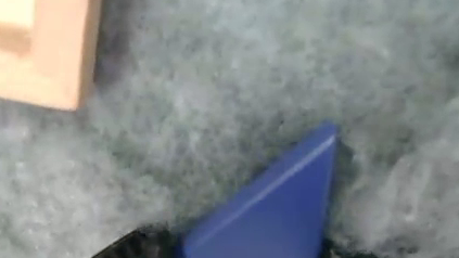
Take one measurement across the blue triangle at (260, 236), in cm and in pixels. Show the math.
Physical size ~ 3.2 cm
Edge pixels: (192, 228), (323, 245)
Size in pixels = sqrt((323 - 192)**2 + (245 - 228)**2) = 132 px
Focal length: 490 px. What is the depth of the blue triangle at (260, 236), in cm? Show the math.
Depth = focal length * physical size / size in pixels = 490 * 3.2 / 132 = 11.9 cm
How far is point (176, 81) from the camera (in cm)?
10.7
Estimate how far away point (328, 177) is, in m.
0.11
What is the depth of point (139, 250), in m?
0.12
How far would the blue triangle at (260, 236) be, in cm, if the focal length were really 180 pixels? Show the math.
Depth = focal length * physical size / size in pixels = 180 * 3.2 / 132 = 4.4 cm
